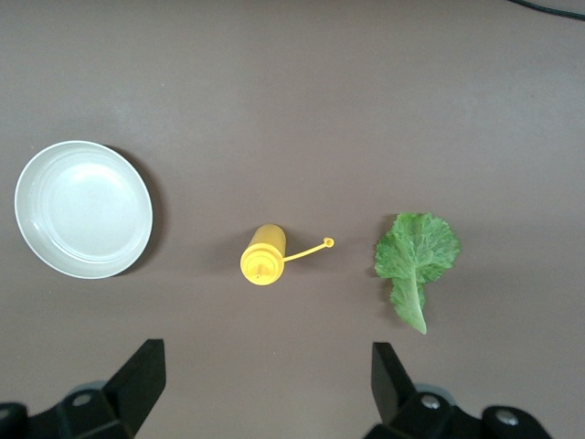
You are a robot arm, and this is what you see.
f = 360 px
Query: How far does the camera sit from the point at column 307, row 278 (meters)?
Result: 0.533
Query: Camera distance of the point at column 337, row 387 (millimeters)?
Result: 564
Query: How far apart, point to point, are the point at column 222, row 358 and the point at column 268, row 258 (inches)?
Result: 10.7
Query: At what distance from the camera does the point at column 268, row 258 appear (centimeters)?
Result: 37.6
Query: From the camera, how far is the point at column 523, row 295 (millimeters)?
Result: 527
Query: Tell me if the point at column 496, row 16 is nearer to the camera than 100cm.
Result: Yes.
